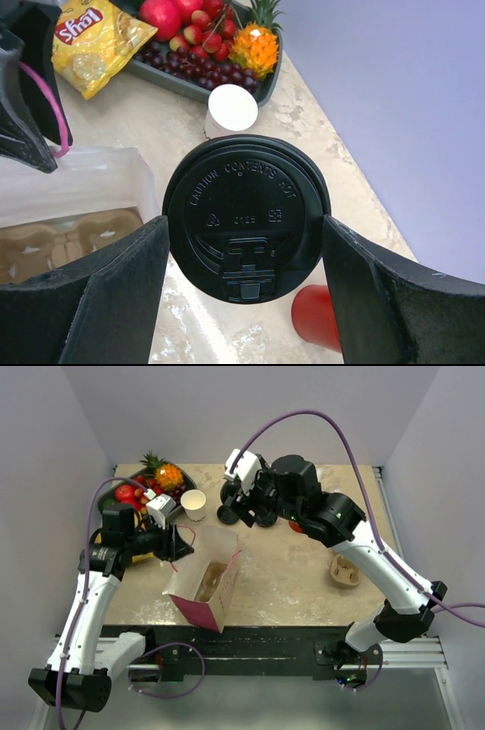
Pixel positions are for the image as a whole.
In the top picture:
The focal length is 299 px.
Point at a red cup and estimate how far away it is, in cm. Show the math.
Position in the image: (318, 318)
Opposite edges: (305, 287), (319, 345)
Apparent span = sqrt((319 - 305)^2 + (345 - 287)^2) = 60 px
Actual span: about 10.2 cm
Distance = focal length * actual span / apparent span = 299 * 10.2 / 60 = 50.8 cm
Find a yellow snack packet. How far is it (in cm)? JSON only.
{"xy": [95, 42], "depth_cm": 48.4}
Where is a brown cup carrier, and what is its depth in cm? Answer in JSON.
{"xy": [68, 235], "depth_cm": 46.7}
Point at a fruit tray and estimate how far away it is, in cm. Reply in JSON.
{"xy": [268, 83], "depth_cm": 62.9}
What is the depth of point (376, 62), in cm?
58.1
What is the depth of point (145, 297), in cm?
10.9
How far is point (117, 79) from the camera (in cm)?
57.0
